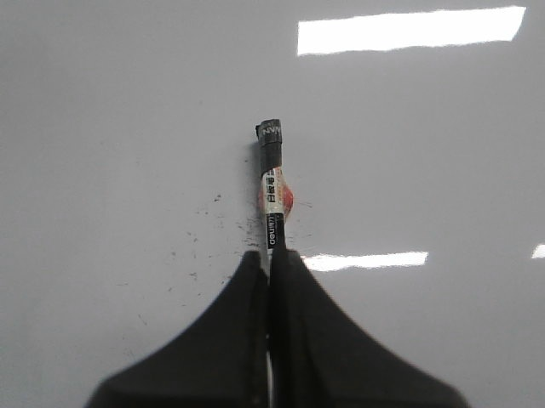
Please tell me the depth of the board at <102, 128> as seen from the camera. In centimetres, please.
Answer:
around 36.5 cm
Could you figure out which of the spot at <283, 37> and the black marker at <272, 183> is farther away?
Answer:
the spot at <283, 37>
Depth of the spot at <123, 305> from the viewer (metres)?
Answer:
around 0.333 m
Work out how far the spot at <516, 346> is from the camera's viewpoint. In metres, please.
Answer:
around 0.334 m
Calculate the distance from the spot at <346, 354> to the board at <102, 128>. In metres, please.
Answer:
around 0.345 m
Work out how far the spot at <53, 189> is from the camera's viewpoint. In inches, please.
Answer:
around 13.8 in
